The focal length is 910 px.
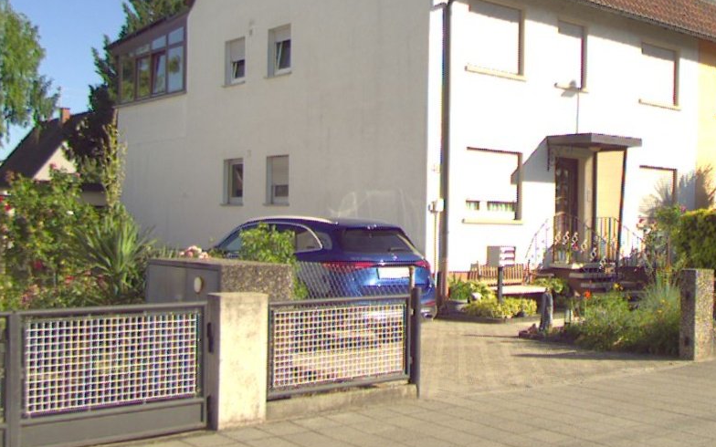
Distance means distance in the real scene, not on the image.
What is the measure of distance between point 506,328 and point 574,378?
4.65 m

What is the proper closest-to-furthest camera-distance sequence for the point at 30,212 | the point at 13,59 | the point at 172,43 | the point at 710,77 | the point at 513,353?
the point at 513,353 < the point at 30,212 < the point at 710,77 < the point at 172,43 < the point at 13,59

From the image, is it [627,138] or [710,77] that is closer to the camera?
[627,138]

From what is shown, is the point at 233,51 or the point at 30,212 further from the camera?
the point at 233,51

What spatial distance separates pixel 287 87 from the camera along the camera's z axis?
63.4ft

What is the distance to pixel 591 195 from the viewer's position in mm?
18817

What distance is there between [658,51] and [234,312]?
1671 centimetres

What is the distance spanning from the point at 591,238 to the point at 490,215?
313cm

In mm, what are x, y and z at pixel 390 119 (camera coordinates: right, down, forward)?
(623, -1847, 16743)

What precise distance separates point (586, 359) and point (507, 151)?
7.67 m

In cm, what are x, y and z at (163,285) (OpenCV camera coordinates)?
(-157, 49, 742)

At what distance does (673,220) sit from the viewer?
20643mm

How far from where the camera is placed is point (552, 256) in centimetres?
1804

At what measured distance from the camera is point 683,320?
10.8 meters

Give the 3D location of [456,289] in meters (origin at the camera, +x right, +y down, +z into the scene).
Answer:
(1.73, 1.11, 15.77)

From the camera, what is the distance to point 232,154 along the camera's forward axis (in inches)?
825

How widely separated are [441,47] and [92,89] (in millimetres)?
31315

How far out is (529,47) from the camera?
57.6 feet

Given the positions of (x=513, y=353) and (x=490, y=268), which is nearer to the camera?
(x=513, y=353)

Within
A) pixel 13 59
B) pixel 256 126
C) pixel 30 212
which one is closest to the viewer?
pixel 30 212

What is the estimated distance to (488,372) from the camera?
9.31 metres

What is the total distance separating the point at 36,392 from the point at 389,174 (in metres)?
9.92

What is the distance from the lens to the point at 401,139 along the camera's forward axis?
16479mm
